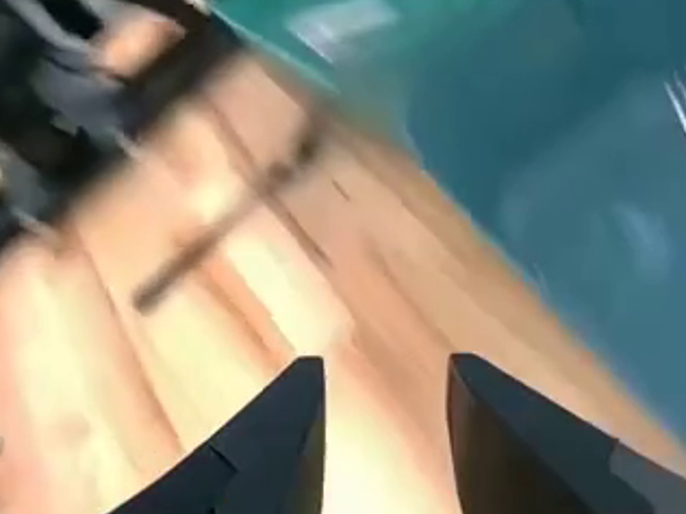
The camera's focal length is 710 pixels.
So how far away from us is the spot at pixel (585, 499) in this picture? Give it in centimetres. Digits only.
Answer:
6.4
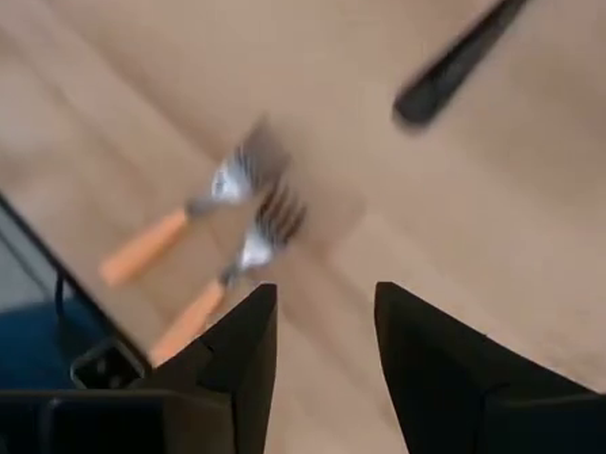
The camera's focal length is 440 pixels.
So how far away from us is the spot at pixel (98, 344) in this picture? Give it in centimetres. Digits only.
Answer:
34.9
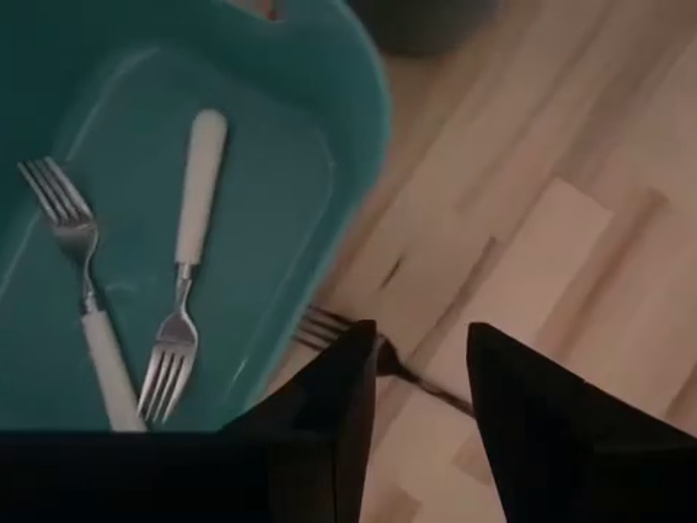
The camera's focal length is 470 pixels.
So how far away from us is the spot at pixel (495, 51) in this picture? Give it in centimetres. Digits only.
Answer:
26.5
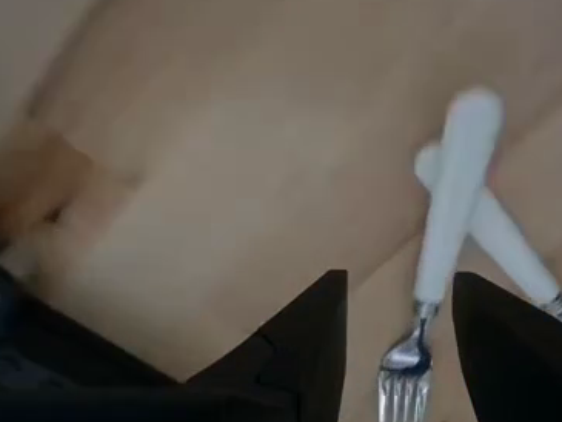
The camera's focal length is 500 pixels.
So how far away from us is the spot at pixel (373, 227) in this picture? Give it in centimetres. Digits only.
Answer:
19.7
